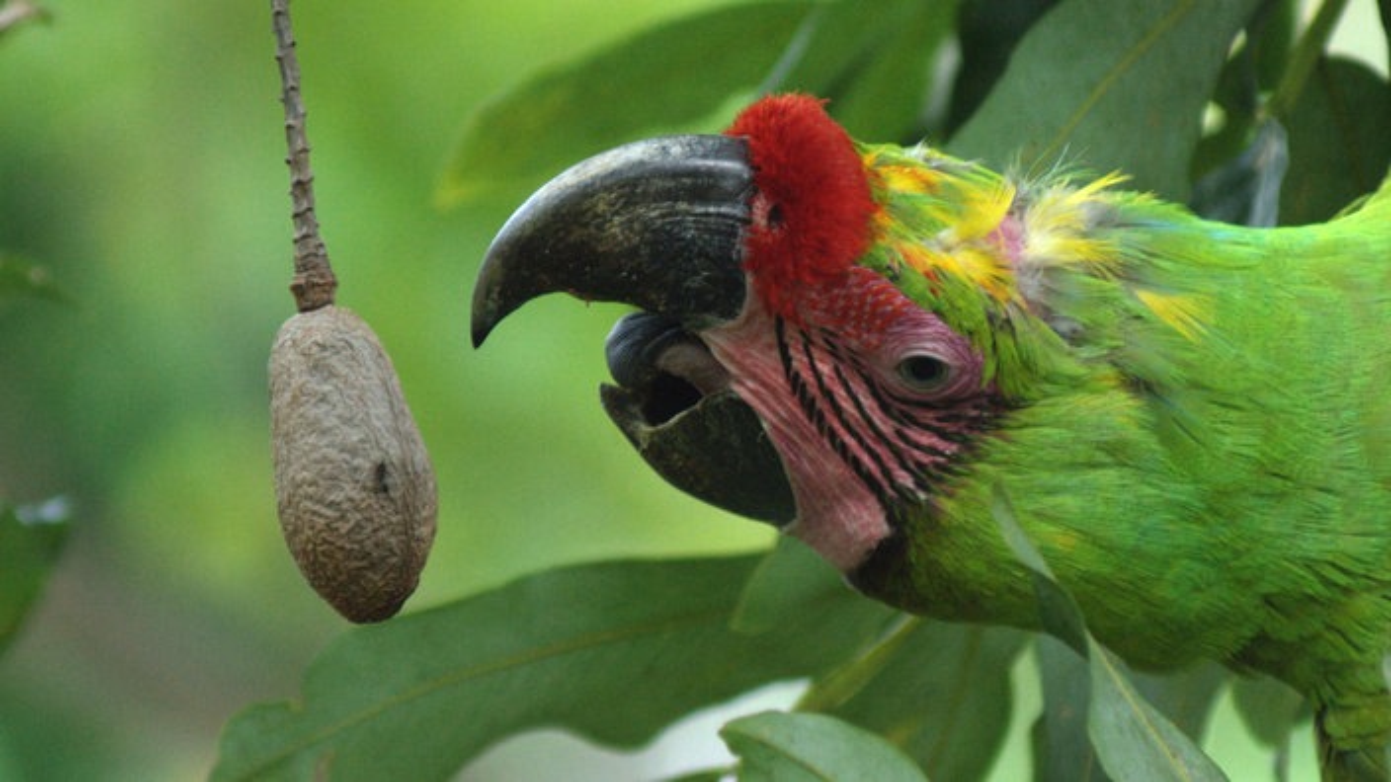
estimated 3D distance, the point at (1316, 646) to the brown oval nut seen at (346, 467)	251 millimeters
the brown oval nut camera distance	572 millimeters
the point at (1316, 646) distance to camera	656 millimeters
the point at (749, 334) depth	648 millimeters
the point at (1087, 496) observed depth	631 millimeters
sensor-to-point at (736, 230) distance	635 millimeters
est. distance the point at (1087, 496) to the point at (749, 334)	92 millimeters
